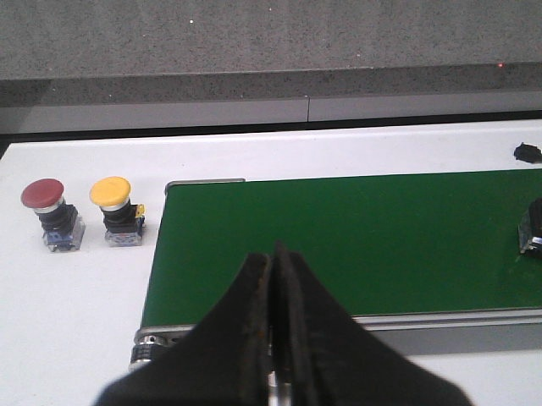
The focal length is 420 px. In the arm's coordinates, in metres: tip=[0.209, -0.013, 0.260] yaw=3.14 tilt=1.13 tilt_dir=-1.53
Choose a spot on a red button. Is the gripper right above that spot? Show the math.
Red button: pixel (42, 194)
Going straight down, the gripper lands: below the image
Gap right in the image ~ -0.226 m
Gap up in the image ~ 0.215 m
Image right, in the arm's axes = (cos(yaw), sin(yaw)) = (cos(3.14), sin(3.14)) = (-1.000, 0.002)
Image up, in the arm's axes = (-sin(yaw), cos(yaw)) = (-0.002, -1.000)
Move = gap right * image right + gap up * image up = -0.226 * (-1.000, 0.002) + 0.215 * (-0.002, -1.000) = (0.226, -0.215) m
New position = tip + move = (0.209, -0.013) + (0.226, -0.215) = (0.435, -0.228) m
Distance to move = sqrt(0.226**2 + (-0.215)**2) = 0.312 m
Lined up (within 0.02 m)? 0.312 >= 0.02, so no
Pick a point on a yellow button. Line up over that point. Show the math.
Yellow button: pixel (110, 192)
Going straight down, the gripper lands: below the image
Gap right in the image ~ -0.164 m
Gap up in the image ~ 0.217 m
Image right, in the arm's axes = (cos(yaw), sin(yaw)) = (cos(3.14), sin(3.14)) = (-1.000, 0.002)
Image up, in the arm's axes = (-sin(yaw), cos(yaw)) = (-0.002, -1.000)
Move = gap right * image right + gap up * image up = -0.164 * (-1.000, 0.002) + 0.217 * (-0.002, -1.000) = (0.164, -0.217) m
New position = tip + move = (0.209, -0.013) + (0.164, -0.217) = (0.373, -0.230) m
Distance to move = sqrt(0.164**2 + (-0.217)**2) = 0.272 m
Lined up before moving (within 0.02 m)? 0.272 >= 0.02, so no
